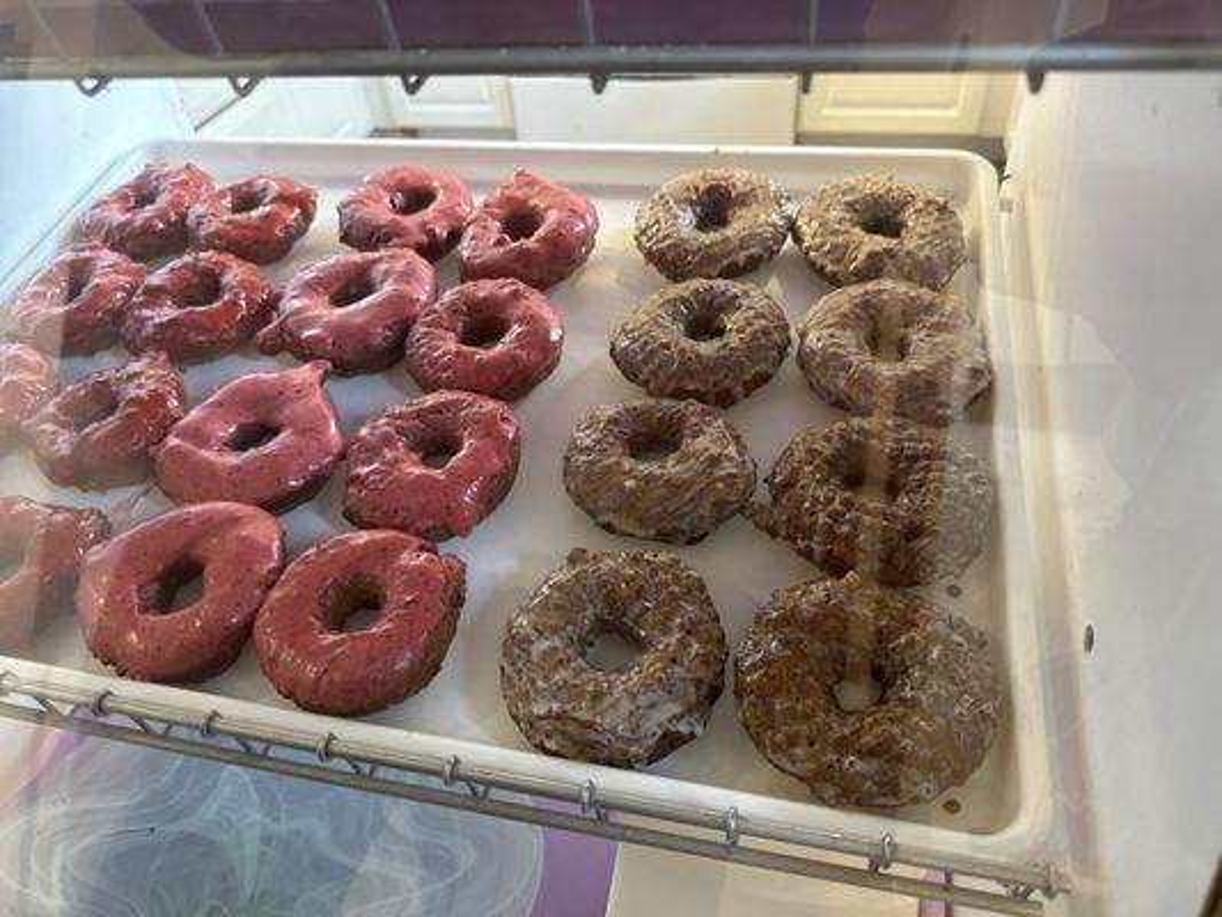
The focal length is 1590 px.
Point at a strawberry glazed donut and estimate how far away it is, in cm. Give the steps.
Location: (374, 647)
Endpoints: (267, 675), (461, 565)
Apparent size = sqrt((461 - 267)^2 + (675 - 565)^2) = 223 px
Physical size ≈ 8.2 cm
Distance from the camera = focal length * physical size / apparent size = 1590 * 8.2 / 223 = 58.5 cm
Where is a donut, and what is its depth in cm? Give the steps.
Location: (886, 730)
Endpoints: (739, 652), (996, 732)
Apparent size = sqrt((996 - 739)^2 + (732 - 652)^2) = 269 px
Physical size ≈ 9.2 cm
Distance from the camera = focal length * physical size / apparent size = 1590 * 9.2 / 269 = 54.4 cm
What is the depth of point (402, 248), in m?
0.743
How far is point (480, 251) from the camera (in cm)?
73.6
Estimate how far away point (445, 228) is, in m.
0.756
